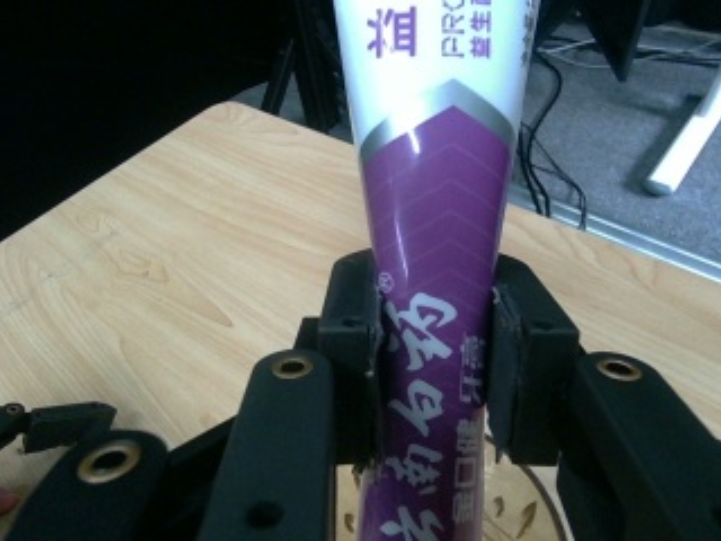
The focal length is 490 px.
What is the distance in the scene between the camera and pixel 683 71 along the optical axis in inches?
60.08

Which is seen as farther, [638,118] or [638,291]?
[638,118]

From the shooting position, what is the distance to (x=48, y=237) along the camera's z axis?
1.359 feet

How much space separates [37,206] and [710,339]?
41.72 inches

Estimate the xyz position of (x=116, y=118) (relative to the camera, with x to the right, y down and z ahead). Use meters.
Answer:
(-0.509, -0.317, 1.034)

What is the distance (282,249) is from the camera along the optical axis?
37.1 cm

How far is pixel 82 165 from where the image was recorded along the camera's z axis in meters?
0.99

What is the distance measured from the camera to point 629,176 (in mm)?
1248

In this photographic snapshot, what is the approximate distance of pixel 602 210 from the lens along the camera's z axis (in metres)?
1.19

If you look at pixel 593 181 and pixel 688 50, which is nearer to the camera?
pixel 593 181

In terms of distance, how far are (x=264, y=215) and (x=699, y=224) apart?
112.6cm

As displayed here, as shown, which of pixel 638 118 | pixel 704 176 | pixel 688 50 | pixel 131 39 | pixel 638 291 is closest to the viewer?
pixel 638 291

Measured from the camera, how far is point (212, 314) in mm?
338

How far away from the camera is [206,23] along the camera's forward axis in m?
1.17

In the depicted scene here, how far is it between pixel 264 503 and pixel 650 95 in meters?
1.77

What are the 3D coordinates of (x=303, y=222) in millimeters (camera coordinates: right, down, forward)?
(-45, -38, 387)

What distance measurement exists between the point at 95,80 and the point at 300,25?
21.92 inches
